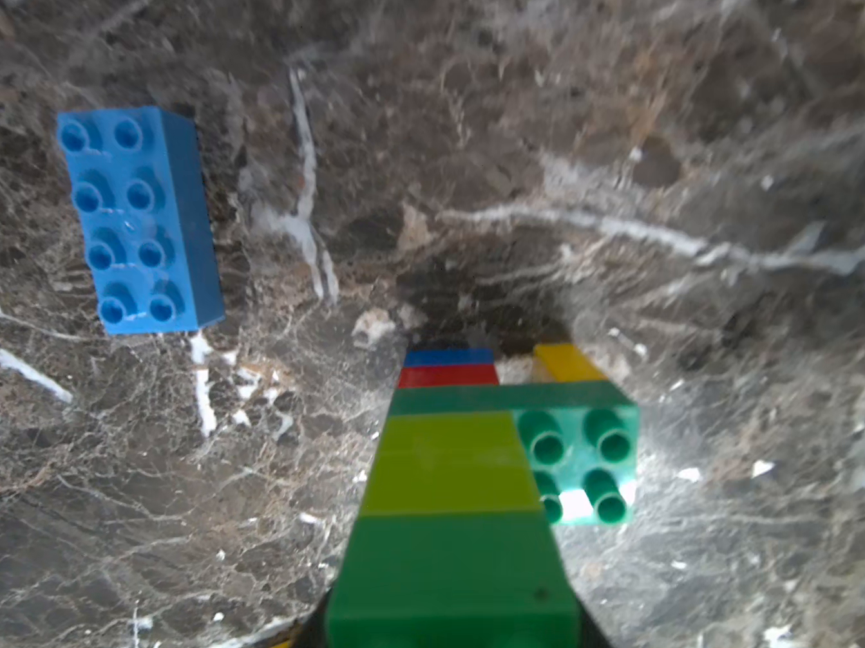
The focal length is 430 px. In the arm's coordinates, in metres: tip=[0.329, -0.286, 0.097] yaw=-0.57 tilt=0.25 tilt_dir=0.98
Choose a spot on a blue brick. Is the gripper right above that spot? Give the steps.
Blue brick: pixel (132, 150)
Where the gripper would land: (440, 438)
Error right in the picture: about -0.089 m
Error up in the picture: about 0.096 m
Picture right, in the arm's axes = (cos(yaw), sin(yaw)) = (cos(-0.57), sin(-0.57)) = (0.842, -0.540)
Picture up, in the arm's axes = (-sin(yaw), cos(yaw)) = (0.540, 0.842)
Move = error right * picture right + error up * picture up = -0.089 * (0.842, -0.540) + 0.096 * (0.540, 0.842) = (-0.023, 0.129) m
Target = tip + move = (0.329, -0.286) + (-0.023, 0.129) = (0.306, -0.157) m
Distance to move = sqrt((-0.023)^2 + 0.129^2) = 0.131 m
Lined up (within 0.02 m)? 0.131 >= 0.02, so no
